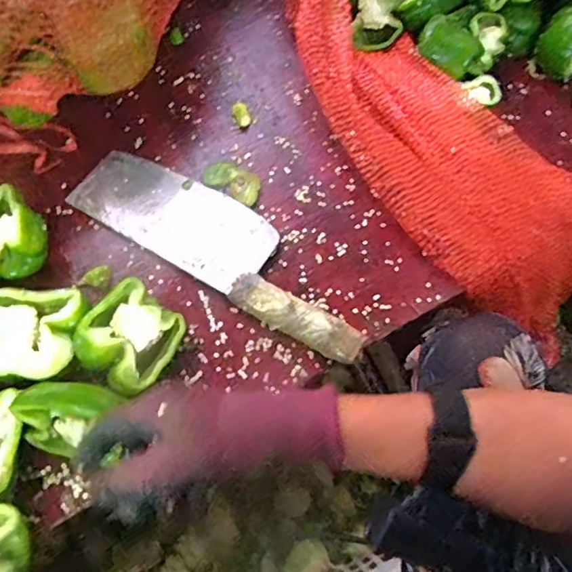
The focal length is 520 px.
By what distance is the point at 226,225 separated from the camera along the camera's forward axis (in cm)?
52.1

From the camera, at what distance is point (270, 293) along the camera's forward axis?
0.476 meters

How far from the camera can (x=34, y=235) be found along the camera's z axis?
45.9 cm

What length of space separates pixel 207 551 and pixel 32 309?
336 mm

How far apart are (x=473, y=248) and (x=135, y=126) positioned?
376mm

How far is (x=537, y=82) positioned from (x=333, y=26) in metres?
0.240

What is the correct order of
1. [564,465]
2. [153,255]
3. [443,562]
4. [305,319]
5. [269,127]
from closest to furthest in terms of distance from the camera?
[564,465]
[443,562]
[305,319]
[153,255]
[269,127]

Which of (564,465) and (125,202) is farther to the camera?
(125,202)

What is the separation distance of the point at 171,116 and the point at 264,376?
0.305 meters

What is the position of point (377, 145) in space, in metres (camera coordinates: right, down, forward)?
(0.092, -0.141, 0.525)

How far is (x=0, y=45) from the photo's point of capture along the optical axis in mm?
426

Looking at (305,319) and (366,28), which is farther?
(366,28)

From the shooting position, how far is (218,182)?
537 millimetres

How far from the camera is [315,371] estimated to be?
0.476 meters

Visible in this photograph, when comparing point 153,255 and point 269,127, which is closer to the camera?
point 153,255

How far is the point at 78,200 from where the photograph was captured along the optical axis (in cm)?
52.5

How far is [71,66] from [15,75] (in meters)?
0.049

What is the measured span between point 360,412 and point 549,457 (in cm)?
11.3

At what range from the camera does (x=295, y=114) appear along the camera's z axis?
0.580m

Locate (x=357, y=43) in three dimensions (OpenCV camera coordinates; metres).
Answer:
(0.082, -0.280, 0.601)

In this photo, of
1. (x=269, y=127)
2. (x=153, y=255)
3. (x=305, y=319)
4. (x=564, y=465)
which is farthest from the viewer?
(x=269, y=127)

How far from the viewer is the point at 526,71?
58.7cm

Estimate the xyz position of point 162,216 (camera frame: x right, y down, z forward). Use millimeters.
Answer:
(-123, -69, 520)
